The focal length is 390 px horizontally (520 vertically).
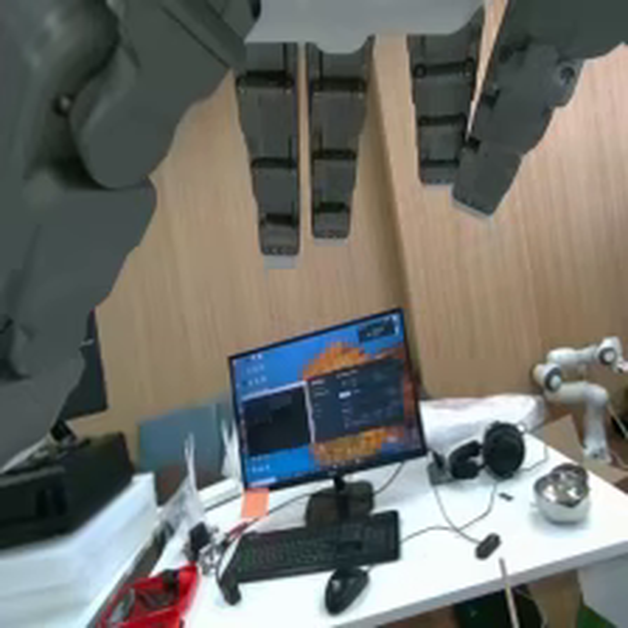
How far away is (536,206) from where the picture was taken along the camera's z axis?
278.7 centimetres

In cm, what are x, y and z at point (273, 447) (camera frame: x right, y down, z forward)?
(-13.5, 30.5, 115.5)

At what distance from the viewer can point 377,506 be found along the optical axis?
42.91 inches

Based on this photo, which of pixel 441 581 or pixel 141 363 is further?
pixel 141 363

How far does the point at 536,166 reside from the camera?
9.170 ft

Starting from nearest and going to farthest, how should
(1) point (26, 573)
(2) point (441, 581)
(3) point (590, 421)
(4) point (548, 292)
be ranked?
(2) point (441, 581) < (1) point (26, 573) < (3) point (590, 421) < (4) point (548, 292)

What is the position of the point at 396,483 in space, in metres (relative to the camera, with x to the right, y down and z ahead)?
(0.241, 0.396, 1.178)

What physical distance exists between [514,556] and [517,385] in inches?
80.13

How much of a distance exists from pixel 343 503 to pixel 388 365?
329mm

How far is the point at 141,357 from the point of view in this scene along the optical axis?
9.388ft

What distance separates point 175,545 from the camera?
46.63 inches

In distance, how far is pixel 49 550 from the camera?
3.305 feet

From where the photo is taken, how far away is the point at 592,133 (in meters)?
2.808

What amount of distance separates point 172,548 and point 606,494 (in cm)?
116.9

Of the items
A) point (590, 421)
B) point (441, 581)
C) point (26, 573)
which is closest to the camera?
point (441, 581)

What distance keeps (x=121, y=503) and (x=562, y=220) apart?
3.038 meters

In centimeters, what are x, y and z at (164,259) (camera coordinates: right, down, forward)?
(-115.5, -30.0, 287.3)

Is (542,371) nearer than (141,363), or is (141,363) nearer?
(542,371)

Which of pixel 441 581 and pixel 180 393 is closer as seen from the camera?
pixel 441 581

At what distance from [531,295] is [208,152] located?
2.432 m

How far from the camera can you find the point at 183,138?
2.893 m

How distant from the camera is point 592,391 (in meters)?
2.419

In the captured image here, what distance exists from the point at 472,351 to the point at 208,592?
6.981 feet
